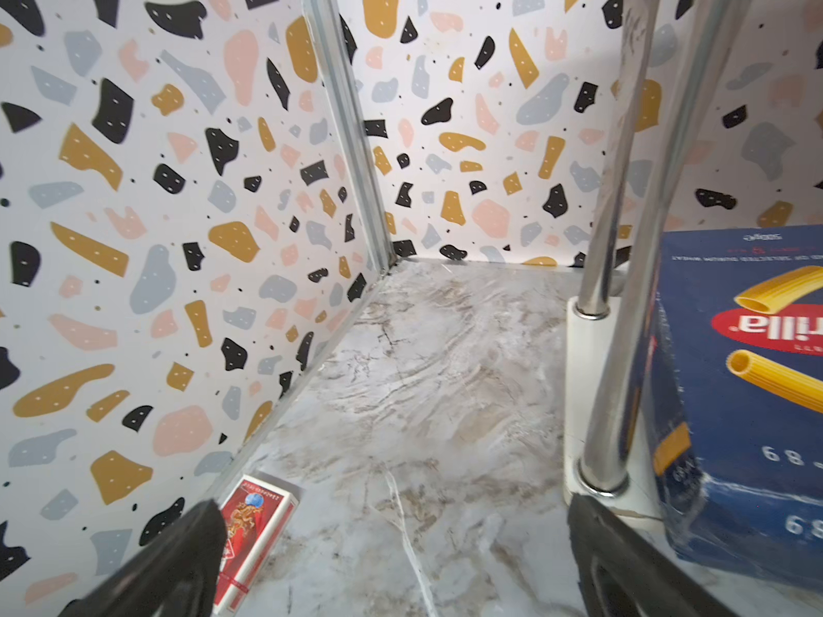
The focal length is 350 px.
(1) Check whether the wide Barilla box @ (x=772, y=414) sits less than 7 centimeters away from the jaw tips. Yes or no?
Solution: No.
